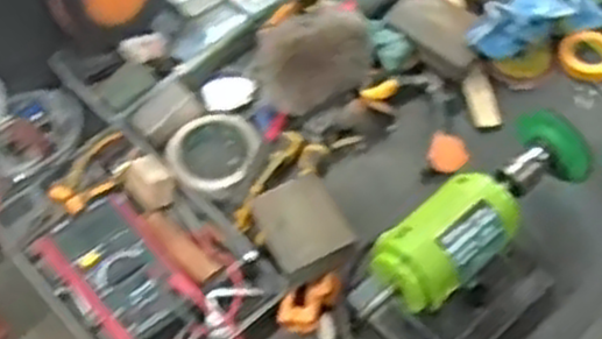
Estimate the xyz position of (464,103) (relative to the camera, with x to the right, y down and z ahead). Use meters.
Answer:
(0.176, -0.072, 0.999)

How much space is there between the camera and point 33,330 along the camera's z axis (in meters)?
0.86

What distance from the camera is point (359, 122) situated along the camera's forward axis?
0.97 meters

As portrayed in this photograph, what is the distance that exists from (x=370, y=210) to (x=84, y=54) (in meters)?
0.35

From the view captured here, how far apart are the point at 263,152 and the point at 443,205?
0.23 metres

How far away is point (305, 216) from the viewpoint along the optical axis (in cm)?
85.3

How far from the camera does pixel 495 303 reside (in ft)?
2.72

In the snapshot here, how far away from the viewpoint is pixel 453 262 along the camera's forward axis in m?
0.75

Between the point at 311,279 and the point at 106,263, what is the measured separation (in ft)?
0.62

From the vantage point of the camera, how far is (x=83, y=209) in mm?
894

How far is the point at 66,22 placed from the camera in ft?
3.08

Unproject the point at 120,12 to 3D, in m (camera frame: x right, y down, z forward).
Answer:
(-0.191, -0.166, 0.954)

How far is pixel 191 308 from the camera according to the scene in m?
0.79

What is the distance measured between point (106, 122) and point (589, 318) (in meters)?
0.51

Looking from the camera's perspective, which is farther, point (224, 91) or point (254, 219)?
point (224, 91)

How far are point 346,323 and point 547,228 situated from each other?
0.751 ft

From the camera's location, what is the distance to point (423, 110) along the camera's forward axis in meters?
0.98

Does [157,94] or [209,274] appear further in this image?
[157,94]

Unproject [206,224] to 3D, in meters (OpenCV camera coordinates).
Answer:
(-0.093, 0.054, 0.896)

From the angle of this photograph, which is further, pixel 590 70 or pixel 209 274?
pixel 590 70

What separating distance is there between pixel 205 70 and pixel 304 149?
0.14m
